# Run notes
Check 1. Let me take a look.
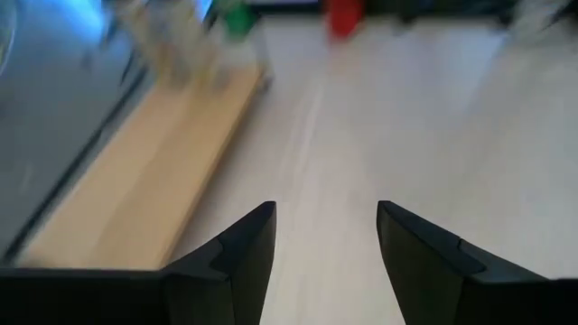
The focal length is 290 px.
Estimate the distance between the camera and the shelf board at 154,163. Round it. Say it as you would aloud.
Seventeen inches.
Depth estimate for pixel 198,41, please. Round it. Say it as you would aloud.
Sixteen inches.
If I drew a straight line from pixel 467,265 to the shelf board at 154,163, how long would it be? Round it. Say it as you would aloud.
Seventeen inches.
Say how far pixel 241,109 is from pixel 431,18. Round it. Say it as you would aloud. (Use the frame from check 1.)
Seventeen inches.
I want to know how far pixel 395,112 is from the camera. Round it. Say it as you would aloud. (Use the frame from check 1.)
Eighteen inches.
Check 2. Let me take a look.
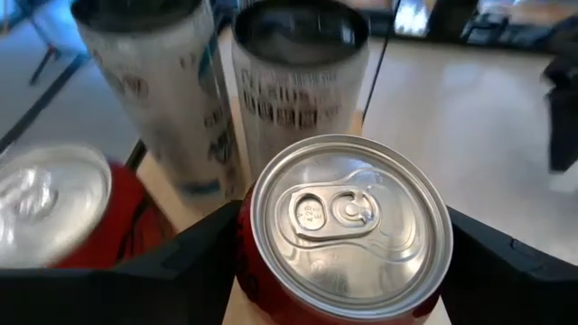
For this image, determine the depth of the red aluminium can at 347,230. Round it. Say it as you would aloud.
Three inches.
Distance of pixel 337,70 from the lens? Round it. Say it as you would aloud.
Four inches.
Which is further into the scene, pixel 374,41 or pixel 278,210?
Pixel 374,41.
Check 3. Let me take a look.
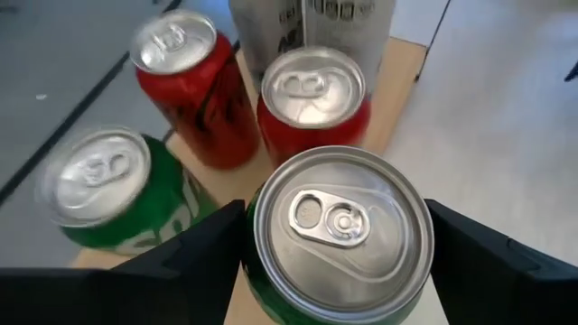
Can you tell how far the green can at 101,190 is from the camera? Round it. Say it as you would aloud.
Five inches.
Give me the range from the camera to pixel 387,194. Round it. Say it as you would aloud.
Four inches.
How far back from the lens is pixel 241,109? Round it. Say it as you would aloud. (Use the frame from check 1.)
Eighteen inches.
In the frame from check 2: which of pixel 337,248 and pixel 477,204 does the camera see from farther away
Pixel 477,204.
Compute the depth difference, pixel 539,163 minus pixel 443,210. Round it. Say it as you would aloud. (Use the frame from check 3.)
Eight inches.
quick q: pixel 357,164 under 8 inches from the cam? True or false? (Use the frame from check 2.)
True.
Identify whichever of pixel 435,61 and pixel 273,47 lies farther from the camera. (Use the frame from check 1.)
Pixel 273,47.
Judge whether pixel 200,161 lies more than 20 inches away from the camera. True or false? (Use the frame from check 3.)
False.
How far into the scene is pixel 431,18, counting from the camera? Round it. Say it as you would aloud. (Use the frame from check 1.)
Twenty-three inches.
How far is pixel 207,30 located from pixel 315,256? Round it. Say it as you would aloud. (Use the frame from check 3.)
Six inches.
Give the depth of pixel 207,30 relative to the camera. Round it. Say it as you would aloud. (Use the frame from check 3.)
Seven inches.
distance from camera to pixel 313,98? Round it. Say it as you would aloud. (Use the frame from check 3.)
Six inches.
